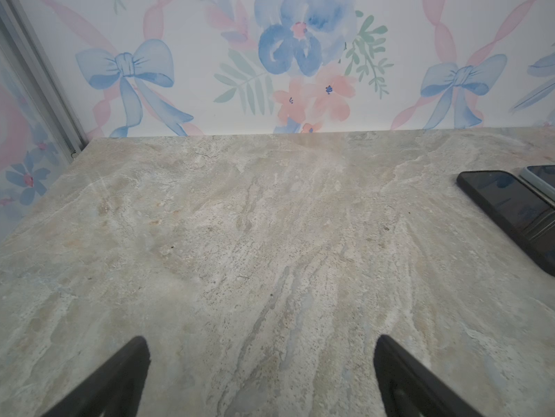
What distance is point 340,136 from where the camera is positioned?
1.389 ft

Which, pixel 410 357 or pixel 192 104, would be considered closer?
pixel 410 357

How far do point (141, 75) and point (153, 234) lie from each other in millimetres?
264

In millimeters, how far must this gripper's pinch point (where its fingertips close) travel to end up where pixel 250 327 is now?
101

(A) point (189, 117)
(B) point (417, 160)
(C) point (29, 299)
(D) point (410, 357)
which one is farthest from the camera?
(A) point (189, 117)

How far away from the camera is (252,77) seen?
38.9cm

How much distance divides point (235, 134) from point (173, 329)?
0.344m

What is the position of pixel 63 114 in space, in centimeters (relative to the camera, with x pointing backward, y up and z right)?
(-35.3, 14.2, -34.5)

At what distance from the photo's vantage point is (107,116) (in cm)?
38.5

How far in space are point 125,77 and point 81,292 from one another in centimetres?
31.7

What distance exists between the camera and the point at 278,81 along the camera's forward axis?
0.399 metres

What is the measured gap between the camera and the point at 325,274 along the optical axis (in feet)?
0.738

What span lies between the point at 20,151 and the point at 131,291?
11.65 inches

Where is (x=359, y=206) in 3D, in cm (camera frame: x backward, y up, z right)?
(-29.6, 0.1, 9.9)

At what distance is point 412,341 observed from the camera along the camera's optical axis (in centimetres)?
18.8

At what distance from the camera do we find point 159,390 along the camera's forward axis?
152 millimetres

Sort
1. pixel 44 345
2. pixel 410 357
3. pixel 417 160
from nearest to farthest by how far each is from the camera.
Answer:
pixel 410 357 < pixel 44 345 < pixel 417 160

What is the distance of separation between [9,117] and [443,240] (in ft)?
1.864

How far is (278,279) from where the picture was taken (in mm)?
219

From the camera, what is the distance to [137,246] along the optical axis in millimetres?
235

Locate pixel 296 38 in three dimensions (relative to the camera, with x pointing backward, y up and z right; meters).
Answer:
(-0.368, 0.245, 0.027)

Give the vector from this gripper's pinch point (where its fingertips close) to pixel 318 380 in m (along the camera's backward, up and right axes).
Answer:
(-0.071, -0.060, 0.036)

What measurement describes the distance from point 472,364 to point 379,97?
0.399 meters

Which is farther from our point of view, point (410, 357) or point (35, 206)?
point (35, 206)

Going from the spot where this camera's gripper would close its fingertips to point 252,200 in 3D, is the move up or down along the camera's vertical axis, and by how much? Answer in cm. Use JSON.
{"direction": "up", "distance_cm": 6.2}

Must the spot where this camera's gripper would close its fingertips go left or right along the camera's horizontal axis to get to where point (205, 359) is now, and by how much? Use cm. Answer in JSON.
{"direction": "left", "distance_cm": 4.7}

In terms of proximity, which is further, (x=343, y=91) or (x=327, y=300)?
(x=343, y=91)
